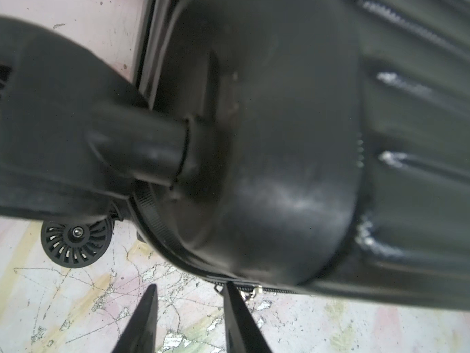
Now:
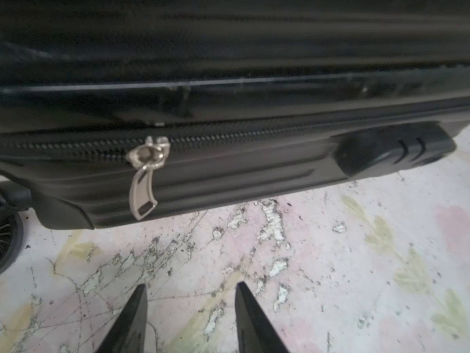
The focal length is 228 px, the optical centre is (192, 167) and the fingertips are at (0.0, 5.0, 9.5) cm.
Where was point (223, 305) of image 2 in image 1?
[223, 317]
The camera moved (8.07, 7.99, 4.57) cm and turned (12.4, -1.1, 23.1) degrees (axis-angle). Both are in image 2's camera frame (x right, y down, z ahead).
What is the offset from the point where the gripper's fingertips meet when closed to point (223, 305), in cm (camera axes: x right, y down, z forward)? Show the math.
In image 1: (223, 317)
Lens distortion: small, but non-square pixels can throw off triangulation
Depth ≈ 15.9 cm
Right of the camera ≈ 2.2 cm
Down from the camera ≈ 9.0 cm
From the fingertips = (right, down, depth) − fingertips = (2.2, 9.0, 15.9) − (0.0, 5.0, 9.5) = (2.2, 4.0, 6.4) cm
Is that point where the fingertips would close? no
